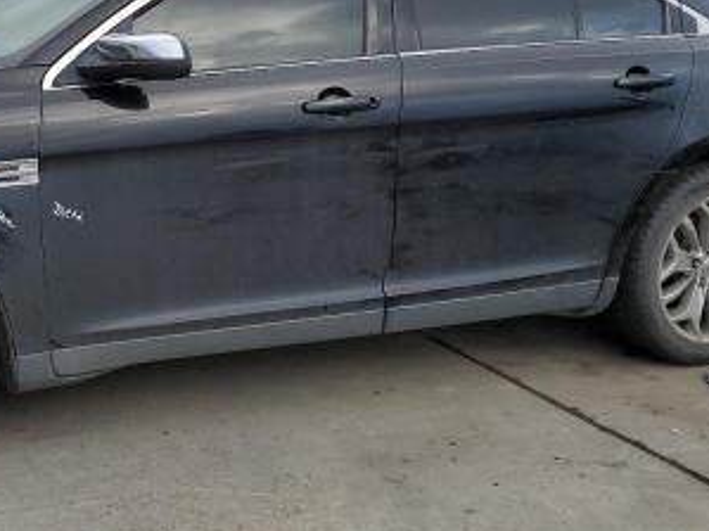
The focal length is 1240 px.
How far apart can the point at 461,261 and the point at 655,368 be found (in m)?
1.06

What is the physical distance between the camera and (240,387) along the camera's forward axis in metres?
4.59

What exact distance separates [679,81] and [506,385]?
1.29 meters

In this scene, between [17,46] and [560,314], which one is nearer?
[17,46]

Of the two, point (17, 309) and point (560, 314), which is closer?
point (17, 309)

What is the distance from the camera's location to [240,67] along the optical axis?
157 inches

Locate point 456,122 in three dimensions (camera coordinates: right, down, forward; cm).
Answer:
(34, -49, 431)

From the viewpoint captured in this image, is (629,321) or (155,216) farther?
(629,321)

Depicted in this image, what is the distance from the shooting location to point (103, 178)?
376cm

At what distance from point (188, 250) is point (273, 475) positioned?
0.75 meters

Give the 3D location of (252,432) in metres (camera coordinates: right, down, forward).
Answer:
(-0.34, 0.56, 4.19)

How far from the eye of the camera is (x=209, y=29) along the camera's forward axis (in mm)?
4001

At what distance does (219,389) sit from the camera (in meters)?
4.55

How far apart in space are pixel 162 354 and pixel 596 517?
139 centimetres

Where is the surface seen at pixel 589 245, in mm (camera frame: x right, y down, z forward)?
(848, -78, 4699)

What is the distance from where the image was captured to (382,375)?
189 inches

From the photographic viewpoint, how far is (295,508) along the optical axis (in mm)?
3662

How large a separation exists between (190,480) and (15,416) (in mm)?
795

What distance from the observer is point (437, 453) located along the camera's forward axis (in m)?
4.11

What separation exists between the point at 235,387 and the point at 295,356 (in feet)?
1.36

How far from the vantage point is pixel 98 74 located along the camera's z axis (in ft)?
12.2
